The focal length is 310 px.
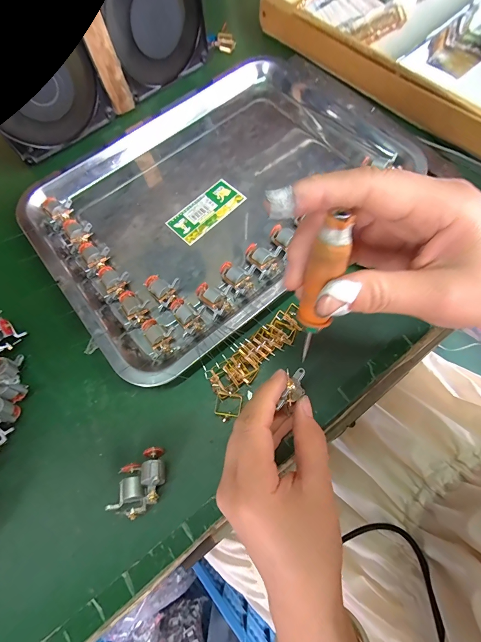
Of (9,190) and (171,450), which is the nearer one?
(171,450)

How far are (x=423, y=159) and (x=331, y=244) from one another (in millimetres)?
251

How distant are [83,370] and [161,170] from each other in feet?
0.746

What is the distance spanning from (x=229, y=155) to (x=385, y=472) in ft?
1.298

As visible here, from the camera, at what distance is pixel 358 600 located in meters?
0.318

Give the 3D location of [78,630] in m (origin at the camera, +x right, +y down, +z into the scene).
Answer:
(-0.106, 0.202, 0.203)

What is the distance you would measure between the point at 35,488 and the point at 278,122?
1.402 feet

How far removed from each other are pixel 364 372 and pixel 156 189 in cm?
27.7

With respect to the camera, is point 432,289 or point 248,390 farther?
point 248,390

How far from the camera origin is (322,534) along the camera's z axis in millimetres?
170

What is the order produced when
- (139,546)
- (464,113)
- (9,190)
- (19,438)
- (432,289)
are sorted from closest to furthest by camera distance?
(432,289)
(139,546)
(19,438)
(464,113)
(9,190)

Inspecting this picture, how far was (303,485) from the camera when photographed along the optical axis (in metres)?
0.177

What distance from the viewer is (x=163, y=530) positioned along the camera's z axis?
219mm

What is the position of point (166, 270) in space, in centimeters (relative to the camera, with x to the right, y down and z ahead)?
(-7.2, -4.9, 30.2)

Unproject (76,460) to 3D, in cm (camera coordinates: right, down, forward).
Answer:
(-12.9, 11.0, 24.4)

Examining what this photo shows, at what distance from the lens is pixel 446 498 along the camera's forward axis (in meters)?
0.274

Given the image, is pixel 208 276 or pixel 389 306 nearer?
pixel 389 306

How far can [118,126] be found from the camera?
0.384m

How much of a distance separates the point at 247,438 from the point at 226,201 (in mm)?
241

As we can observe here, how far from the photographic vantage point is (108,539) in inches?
8.66

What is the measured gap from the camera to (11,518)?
234mm

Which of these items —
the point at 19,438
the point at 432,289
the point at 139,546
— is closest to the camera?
the point at 432,289

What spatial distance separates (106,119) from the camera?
0.372 m
